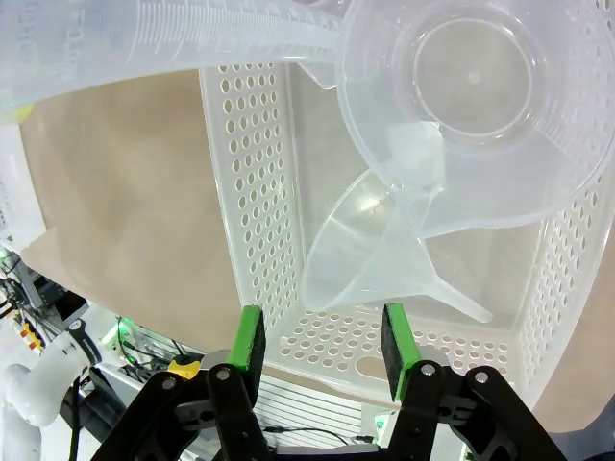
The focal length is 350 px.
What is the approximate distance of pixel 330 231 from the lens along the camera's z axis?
27.3 cm

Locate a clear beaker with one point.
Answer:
(471, 107)

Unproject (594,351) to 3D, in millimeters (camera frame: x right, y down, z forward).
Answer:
(244, 99, 214)

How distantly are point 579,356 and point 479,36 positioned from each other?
265mm

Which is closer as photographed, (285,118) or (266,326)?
(285,118)

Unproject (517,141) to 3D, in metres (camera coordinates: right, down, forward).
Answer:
(0.131, -0.059, 0.186)

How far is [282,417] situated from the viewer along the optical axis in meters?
0.70

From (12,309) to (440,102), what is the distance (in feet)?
7.69

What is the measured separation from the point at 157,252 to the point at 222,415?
342 mm

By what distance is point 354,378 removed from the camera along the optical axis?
23.5 centimetres

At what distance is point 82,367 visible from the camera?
0.68m

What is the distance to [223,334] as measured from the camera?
0.40 metres

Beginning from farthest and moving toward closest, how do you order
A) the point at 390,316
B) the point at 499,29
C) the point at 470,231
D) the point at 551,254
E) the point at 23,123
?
the point at 23,123, the point at 470,231, the point at 551,254, the point at 499,29, the point at 390,316

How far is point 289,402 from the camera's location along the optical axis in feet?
2.17

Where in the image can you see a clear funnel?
(370,254)

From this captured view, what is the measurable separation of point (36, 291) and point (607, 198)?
81.07 inches

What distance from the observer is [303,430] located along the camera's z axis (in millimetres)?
695

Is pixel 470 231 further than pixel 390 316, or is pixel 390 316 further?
pixel 470 231

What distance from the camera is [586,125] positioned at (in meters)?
0.15
